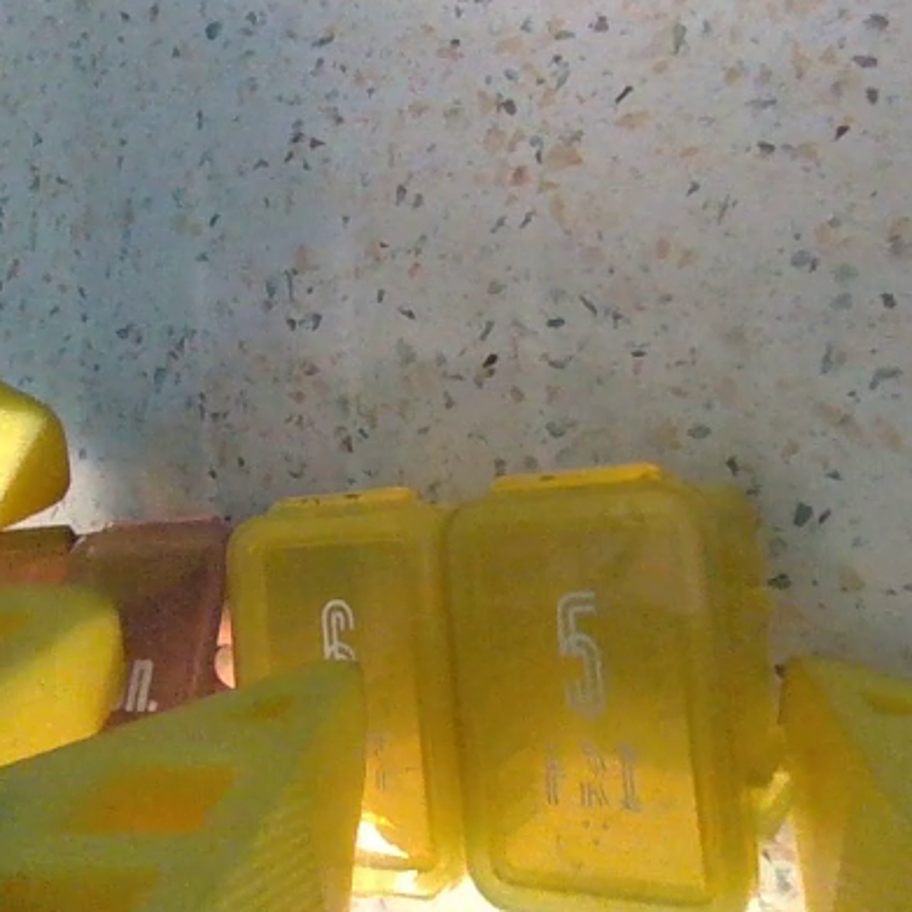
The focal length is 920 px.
* **fingertips → the yellow container at (593, 719):** 0.009 m
